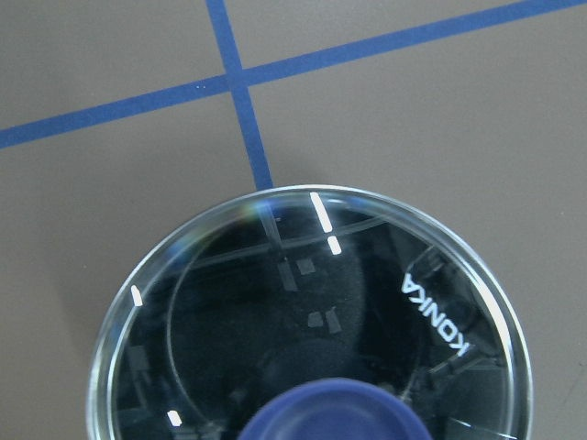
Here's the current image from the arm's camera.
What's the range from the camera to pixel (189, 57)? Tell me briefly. I'd say 9.6 inches.
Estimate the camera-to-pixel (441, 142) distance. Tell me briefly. Pixel (441, 142) sits about 10.1 inches away.
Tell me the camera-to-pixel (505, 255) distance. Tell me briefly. About 10.4 inches.
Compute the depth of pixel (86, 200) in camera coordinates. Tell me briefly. I'd estimate 9.7 inches.
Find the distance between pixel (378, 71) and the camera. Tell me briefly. Close to 9.9 inches.
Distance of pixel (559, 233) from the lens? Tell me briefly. About 10.4 inches.
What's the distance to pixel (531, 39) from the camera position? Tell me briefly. It's 10.1 inches away.
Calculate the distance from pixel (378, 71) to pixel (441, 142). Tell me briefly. Approximately 2.2 inches.
